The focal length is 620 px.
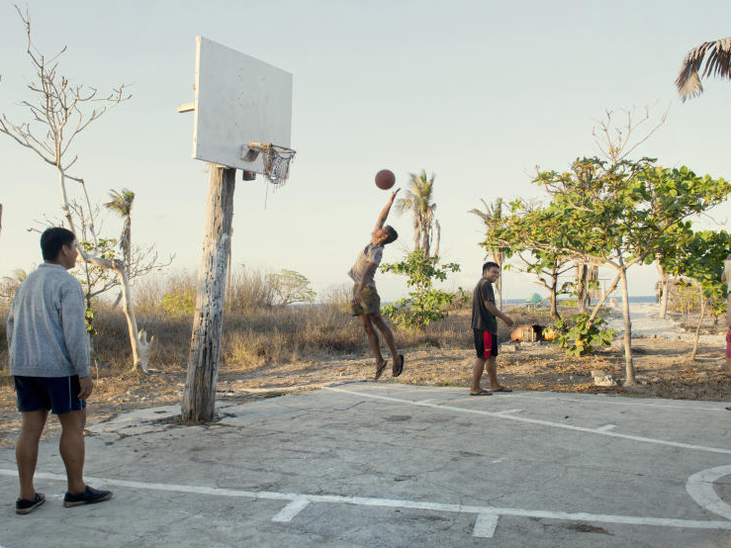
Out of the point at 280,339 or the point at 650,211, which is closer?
the point at 650,211

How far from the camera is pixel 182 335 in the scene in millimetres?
17159

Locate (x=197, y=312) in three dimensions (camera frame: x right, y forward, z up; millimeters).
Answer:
(-1948, 7244, -443)

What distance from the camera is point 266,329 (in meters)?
18.8

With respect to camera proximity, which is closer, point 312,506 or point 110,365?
point 312,506

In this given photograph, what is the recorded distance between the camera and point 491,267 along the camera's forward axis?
8.50 meters

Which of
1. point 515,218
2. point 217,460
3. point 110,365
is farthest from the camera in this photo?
point 110,365

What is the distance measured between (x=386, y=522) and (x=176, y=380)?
9.17 metres

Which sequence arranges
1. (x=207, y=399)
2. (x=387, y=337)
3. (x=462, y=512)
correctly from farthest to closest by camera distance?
(x=387, y=337) → (x=207, y=399) → (x=462, y=512)

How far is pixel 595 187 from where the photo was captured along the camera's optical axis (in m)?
10.4

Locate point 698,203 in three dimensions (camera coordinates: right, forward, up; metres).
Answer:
(4.86, 9.08, 1.03)

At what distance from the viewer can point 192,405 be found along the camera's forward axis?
23.2 feet

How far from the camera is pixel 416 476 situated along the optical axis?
476 cm

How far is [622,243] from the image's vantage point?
9.77 m

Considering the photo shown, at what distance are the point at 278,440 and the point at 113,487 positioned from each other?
68.2 inches

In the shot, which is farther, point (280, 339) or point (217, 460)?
point (280, 339)

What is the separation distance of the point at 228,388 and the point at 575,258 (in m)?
6.43

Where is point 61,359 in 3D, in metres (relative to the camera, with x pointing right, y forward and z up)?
(-2.02, 4.16, -0.57)

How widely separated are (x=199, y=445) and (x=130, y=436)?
934 millimetres

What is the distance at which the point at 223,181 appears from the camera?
7413mm

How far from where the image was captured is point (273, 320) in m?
19.9

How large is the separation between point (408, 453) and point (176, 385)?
289 inches

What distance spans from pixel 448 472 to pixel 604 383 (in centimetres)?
610
